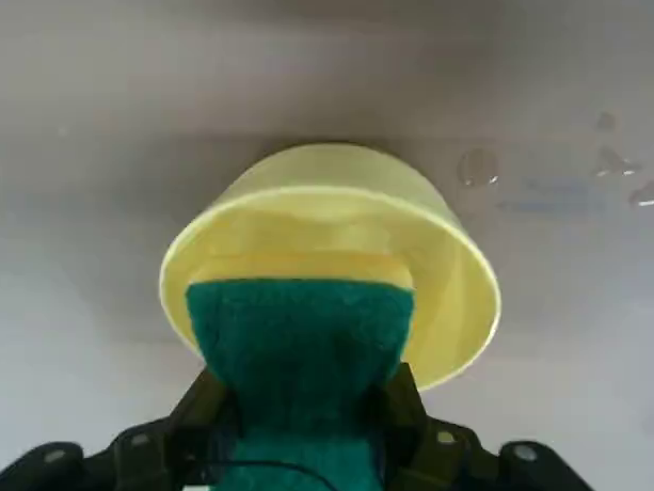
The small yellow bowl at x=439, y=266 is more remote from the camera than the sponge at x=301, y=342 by 0.05 meters.
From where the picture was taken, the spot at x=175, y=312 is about 0.15 meters away.
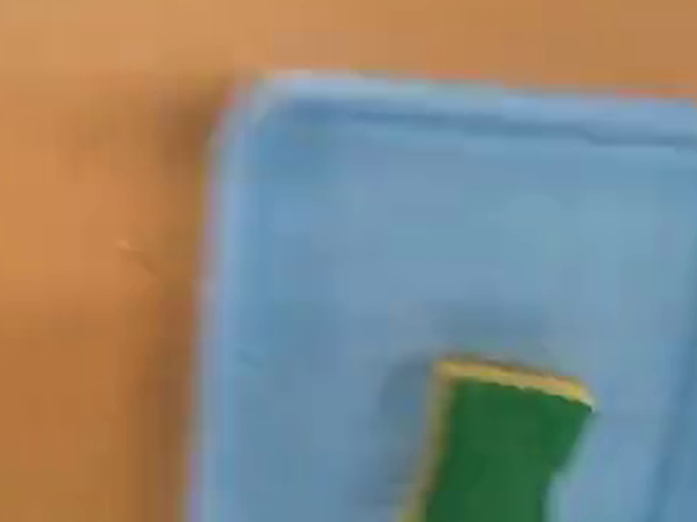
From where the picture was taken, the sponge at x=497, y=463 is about 0.44 meters away.
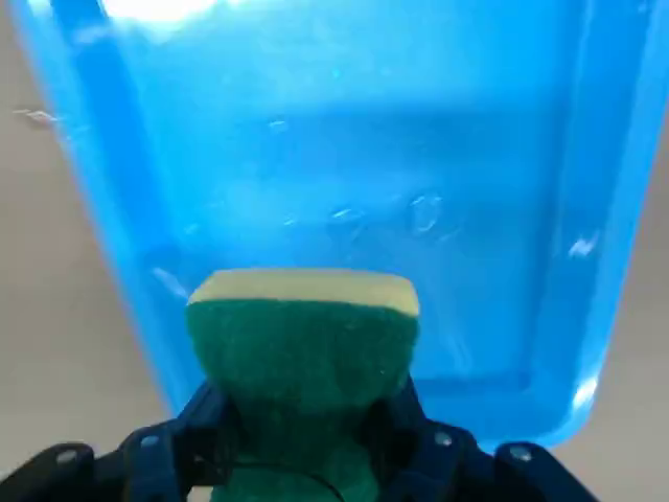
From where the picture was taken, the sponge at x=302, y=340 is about 0.11 meters away.
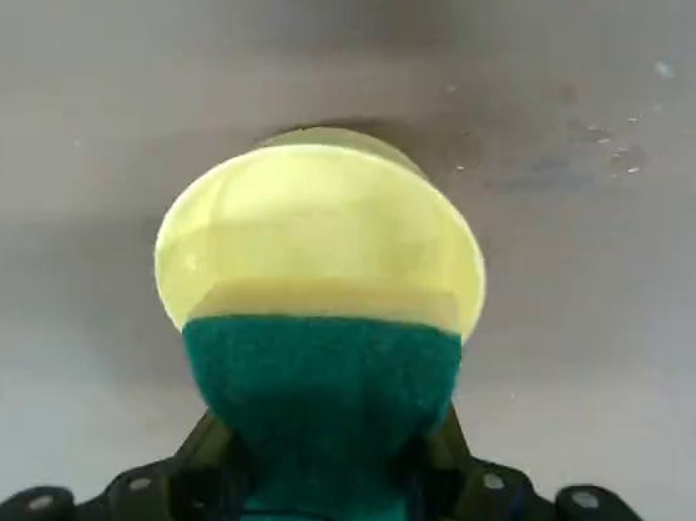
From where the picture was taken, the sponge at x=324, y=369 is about 0.11 meters away.
